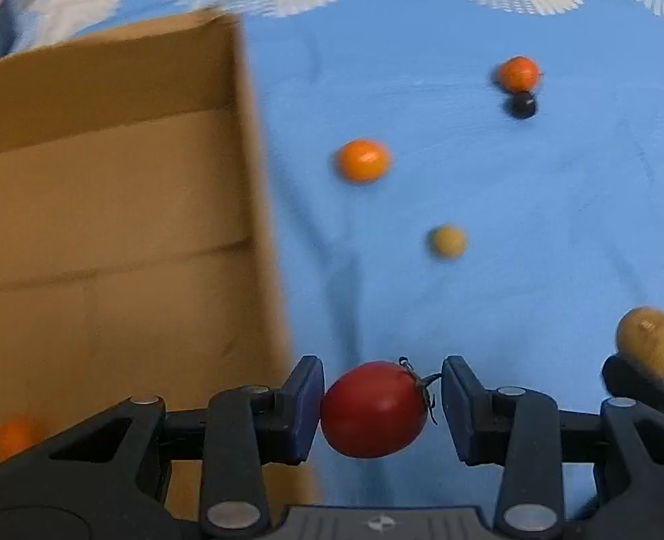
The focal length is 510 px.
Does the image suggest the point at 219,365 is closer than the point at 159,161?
Yes

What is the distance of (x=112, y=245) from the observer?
1.167ft

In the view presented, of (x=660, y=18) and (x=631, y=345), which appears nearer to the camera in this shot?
(x=631, y=345)

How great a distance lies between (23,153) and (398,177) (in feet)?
1.094

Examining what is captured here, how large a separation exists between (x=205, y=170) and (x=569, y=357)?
31.6 centimetres

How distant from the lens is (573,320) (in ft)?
1.193

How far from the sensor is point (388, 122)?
43.1 cm

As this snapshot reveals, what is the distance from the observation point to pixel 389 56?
46.0cm

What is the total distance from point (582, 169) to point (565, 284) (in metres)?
0.121

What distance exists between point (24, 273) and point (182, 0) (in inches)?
13.52

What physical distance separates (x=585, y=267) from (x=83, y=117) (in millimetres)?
437

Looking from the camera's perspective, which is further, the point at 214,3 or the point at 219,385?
the point at 214,3

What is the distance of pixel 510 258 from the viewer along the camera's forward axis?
0.385 metres

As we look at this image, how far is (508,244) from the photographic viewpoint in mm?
389

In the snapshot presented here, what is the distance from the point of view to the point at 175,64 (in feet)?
1.135

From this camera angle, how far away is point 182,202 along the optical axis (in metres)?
0.369

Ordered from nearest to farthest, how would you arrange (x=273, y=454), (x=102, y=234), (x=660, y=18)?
(x=273, y=454) < (x=102, y=234) < (x=660, y=18)

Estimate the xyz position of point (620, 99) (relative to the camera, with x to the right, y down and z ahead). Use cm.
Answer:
(30.5, -18.2, 45.3)

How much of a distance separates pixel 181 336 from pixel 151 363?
29 mm

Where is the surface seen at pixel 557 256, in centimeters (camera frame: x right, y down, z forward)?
(18.4, -1.0, 38.5)

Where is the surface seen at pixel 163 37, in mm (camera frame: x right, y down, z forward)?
(-124, -162, 318)

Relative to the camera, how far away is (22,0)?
1.588 feet

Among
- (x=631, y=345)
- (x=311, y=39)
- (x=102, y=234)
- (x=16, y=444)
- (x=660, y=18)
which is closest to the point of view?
(x=631, y=345)
